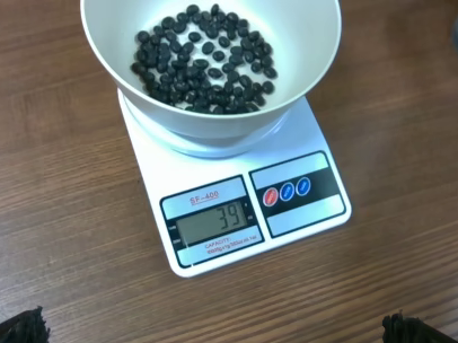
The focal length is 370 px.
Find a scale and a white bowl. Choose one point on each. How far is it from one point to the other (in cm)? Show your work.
Scale: at (248, 193), depth ≈ 28.7 cm
White bowl: at (298, 24), depth ≈ 28.5 cm
Gap across the image ≈ 13.8 cm
Depth gap = 28.7 - 28.5 = 0.2 cm
Total distance = √(gap across the image² + depth gap²) = √(13.8² + 0.2²) = 13.8 cm
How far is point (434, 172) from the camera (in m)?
0.33
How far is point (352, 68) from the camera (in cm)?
35.8
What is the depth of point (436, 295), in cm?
30.0
